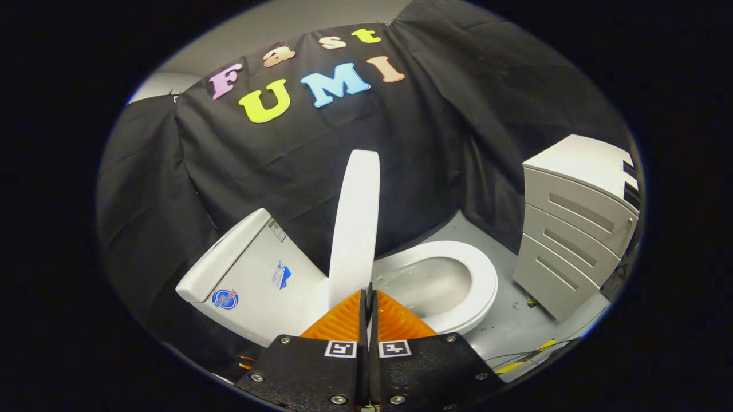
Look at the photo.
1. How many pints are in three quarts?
There are six pints in three quarts.
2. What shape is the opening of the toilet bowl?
The opening of the toilet bowl is oval.
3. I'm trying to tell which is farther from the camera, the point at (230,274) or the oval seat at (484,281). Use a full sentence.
Between the point at (230,274) and the oval seat at (484,281), the more distant from the lens is the oval seat at (484,281).
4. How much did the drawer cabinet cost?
Can't tell from the photo.
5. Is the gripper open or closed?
It looks closed.
